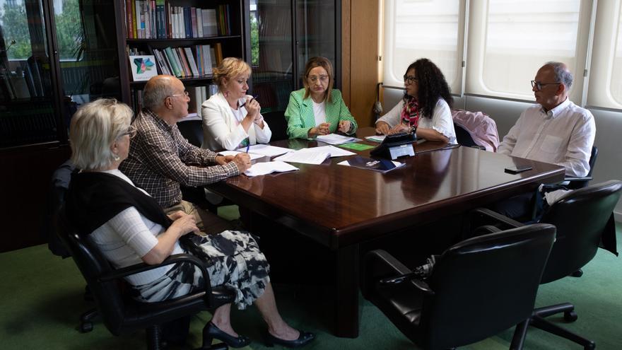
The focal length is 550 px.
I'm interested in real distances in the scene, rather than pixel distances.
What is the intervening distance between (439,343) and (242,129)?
1919 mm

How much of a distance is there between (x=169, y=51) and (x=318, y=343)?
2.74 metres

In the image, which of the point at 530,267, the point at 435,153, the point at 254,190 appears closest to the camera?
the point at 530,267

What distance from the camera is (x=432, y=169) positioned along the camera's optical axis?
2703mm

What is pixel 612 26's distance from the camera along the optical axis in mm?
3730

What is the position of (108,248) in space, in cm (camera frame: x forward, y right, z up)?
(189, -69, -25)

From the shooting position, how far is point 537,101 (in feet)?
10.6

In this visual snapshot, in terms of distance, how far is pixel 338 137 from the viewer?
3.57 m

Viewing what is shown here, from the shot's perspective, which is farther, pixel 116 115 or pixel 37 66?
pixel 37 66

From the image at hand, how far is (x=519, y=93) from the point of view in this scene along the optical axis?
436cm

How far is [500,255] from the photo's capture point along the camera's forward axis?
5.40 feet

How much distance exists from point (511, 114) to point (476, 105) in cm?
34

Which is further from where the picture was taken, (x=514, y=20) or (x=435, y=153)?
(x=514, y=20)

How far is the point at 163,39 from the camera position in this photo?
4195mm

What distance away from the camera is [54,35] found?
3607 millimetres

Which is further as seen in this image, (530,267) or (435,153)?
(435,153)

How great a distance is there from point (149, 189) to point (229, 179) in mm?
393

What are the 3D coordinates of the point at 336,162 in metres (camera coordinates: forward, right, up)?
(2.89, 0.14, 0.07)

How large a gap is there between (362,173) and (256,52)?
2368 millimetres

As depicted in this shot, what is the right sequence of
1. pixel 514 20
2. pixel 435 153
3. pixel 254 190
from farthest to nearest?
pixel 514 20 → pixel 435 153 → pixel 254 190

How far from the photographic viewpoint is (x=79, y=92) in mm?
3824

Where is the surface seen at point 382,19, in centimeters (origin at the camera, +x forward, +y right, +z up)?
(545, 70, 153)

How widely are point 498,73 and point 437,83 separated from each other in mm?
1185
